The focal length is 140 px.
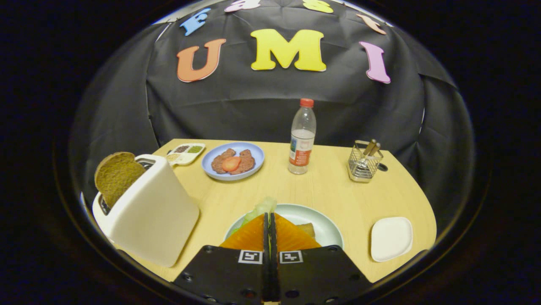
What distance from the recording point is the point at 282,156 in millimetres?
512

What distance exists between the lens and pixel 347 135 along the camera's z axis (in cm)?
68.9

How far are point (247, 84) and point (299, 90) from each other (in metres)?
0.263

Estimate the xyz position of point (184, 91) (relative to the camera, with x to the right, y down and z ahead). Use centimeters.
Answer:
(-51.4, -41.2, 56.5)

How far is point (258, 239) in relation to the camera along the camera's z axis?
0.087 meters

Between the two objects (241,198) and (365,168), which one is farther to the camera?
(365,168)

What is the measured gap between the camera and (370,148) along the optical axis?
0.277 m

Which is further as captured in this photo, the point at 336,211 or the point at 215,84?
the point at 215,84

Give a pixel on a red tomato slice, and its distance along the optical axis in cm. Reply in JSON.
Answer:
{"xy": [233, 161], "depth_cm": 41.6}

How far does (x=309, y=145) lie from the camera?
1.172 ft

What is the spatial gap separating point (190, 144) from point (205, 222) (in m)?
0.449

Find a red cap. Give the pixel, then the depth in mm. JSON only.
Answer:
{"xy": [307, 103], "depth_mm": 304}

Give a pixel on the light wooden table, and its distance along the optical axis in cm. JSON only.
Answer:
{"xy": [329, 190], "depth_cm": 33.9}

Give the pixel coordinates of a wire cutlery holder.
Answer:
[364, 163]

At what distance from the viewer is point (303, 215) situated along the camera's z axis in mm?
249

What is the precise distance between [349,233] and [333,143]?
61.0 centimetres

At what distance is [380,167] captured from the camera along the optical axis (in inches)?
17.09

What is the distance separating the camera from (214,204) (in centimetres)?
28.5

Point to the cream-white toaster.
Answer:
(147, 209)

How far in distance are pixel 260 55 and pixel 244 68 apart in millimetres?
116

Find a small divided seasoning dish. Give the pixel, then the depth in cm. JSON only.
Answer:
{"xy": [187, 152], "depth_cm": 47.2}

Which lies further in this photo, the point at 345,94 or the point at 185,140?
the point at 185,140

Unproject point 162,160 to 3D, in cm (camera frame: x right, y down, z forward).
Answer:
(-18.0, 1.0, 16.3)
